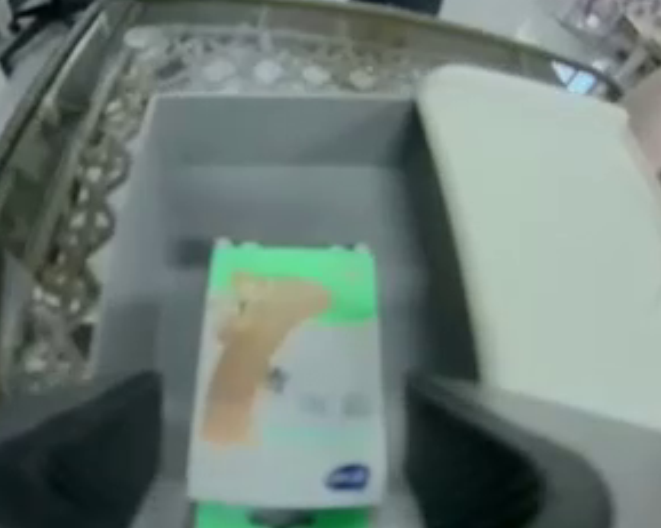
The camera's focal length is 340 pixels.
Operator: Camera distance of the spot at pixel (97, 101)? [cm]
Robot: approximately 20.3 centimeters
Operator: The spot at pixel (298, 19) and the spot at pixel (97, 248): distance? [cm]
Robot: approximately 27.0 centimeters
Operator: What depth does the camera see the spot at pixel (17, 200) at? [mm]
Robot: approximately 162 millimeters
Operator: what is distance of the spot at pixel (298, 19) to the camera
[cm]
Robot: approximately 27.4 centimeters
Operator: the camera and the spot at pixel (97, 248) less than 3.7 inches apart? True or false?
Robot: false
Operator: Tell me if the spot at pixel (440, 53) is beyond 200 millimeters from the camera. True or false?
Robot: true
